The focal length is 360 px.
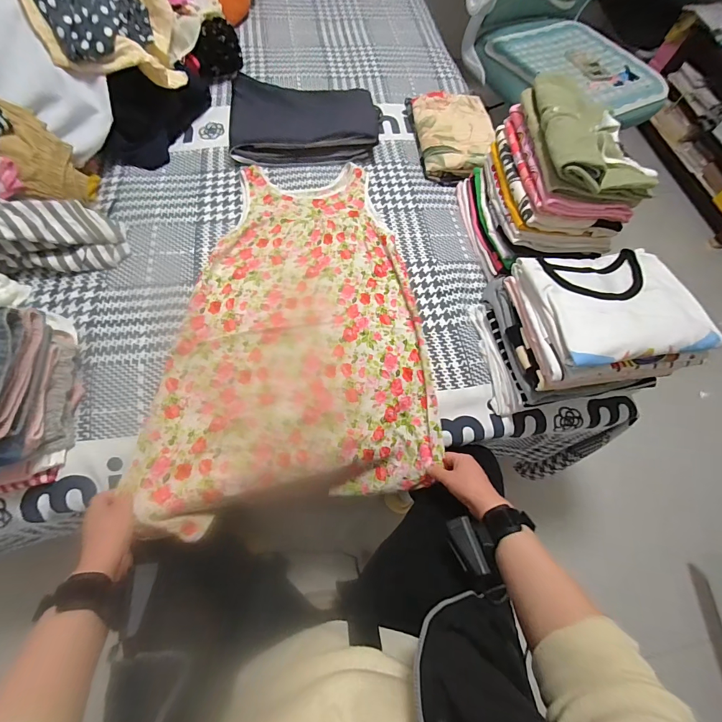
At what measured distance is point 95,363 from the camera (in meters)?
0.573

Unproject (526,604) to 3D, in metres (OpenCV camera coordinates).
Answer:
(0.170, 0.250, 0.374)

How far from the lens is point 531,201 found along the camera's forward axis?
617 mm

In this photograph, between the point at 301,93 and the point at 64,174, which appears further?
the point at 301,93

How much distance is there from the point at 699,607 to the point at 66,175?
1715 millimetres

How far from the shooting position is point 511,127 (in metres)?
0.682

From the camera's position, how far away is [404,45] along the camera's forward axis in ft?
3.474

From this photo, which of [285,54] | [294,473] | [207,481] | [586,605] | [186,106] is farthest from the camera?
[285,54]

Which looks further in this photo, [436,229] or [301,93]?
[301,93]

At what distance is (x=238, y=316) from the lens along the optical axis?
0.634m

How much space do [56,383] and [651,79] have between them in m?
1.607

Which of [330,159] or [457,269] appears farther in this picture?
[330,159]

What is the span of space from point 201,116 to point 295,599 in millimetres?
1026

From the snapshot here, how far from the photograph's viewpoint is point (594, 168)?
0.545m

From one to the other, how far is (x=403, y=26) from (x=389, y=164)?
60.7 centimetres

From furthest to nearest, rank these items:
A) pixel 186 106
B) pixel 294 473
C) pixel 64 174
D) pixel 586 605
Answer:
pixel 186 106, pixel 64 174, pixel 294 473, pixel 586 605

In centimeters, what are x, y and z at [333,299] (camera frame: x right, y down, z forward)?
(-5.0, -11.4, 67.3)

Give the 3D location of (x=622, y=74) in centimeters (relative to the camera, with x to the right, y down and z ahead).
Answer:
(74.7, -82.0, 104.2)

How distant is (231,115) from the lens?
2.818 feet

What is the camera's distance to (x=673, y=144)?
5.073 ft

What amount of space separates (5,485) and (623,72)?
66.43 inches

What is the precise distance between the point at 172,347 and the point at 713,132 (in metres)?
2.048

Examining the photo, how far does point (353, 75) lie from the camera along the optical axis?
98.4 centimetres
